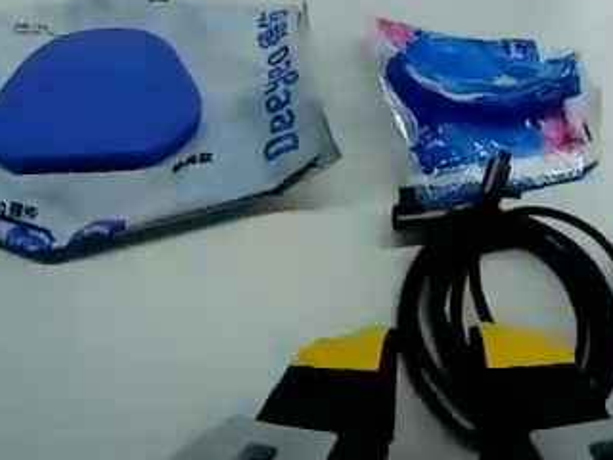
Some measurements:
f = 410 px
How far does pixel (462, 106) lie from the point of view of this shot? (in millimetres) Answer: 177 mm
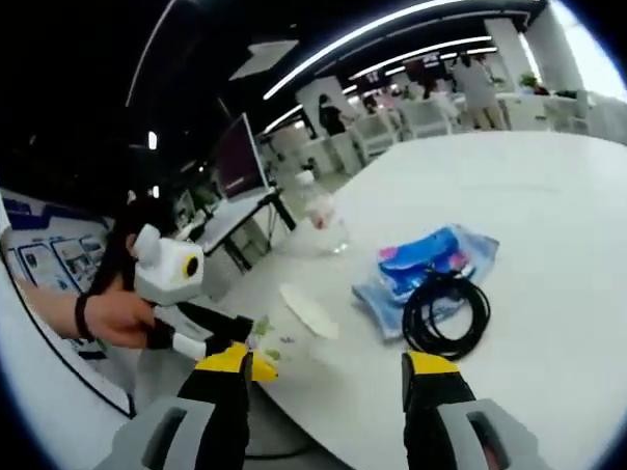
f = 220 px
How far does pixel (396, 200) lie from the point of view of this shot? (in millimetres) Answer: 536 mm
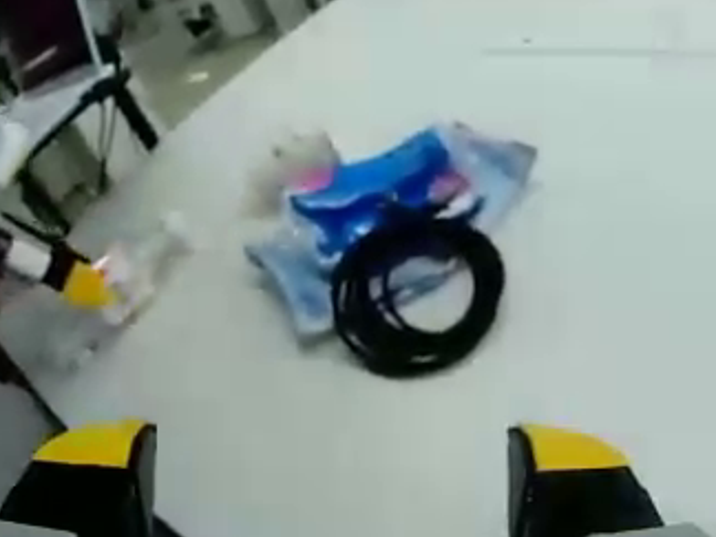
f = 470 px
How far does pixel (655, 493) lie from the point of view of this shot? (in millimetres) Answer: 172 mm
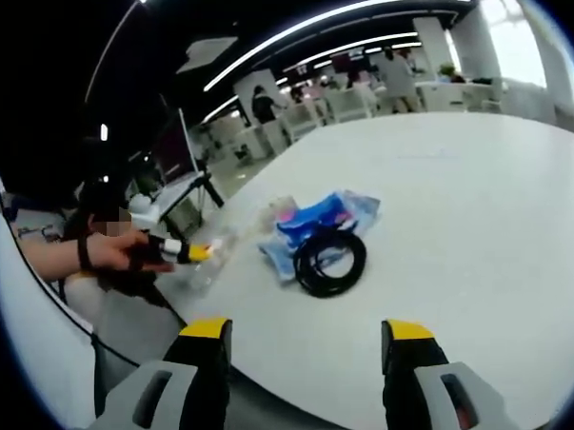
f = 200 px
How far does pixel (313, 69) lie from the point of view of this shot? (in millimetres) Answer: 2828 mm
